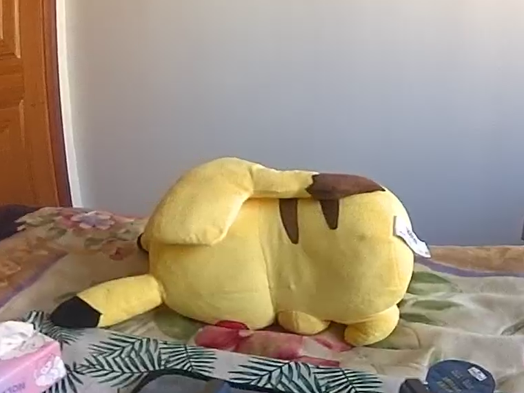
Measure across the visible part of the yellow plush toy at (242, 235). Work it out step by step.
Real size: about 22.1 cm
Edge pixels: (237, 321), (247, 162)
Size in pixels = sqrt((247 - 237)^2 + (321 - 162)^2) = 159 px
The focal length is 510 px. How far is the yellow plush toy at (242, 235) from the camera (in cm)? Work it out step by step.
Depth = focal length * real size / size in pixels = 510 * 22.1 / 159 = 70.9 cm
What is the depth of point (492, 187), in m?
1.563
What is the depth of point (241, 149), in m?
1.717
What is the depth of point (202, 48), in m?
1.593
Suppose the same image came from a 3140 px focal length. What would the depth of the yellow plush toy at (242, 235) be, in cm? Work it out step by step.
Depth = focal length * real size / size in pixels = 3140 * 22.1 / 159 = 436.4 cm
